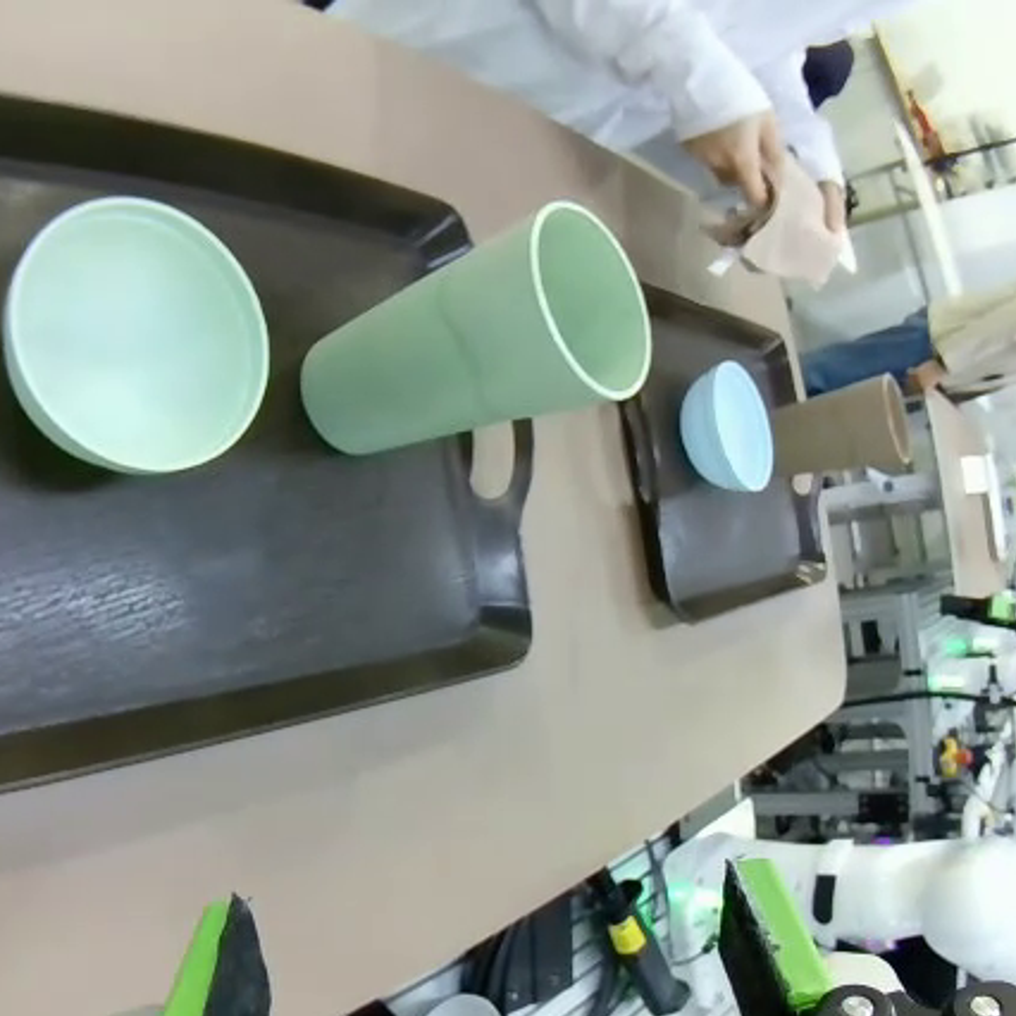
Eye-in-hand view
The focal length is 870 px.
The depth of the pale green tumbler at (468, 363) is 0.351 m.
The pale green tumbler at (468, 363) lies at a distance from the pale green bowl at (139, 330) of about 0.146 m.
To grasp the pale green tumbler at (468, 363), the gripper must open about 0.075 m.
